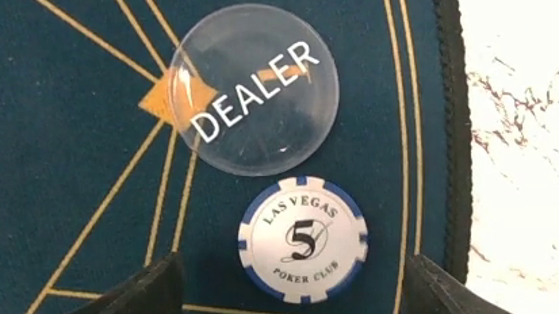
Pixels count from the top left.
Question: what depth is the chip at pixel x=303, y=234 at
Answer: Estimated at 167 millimetres.

Question: Lateral offset, tool tip to the chip at pixel x=303, y=234?
Answer: Looks like 3 millimetres to the right.

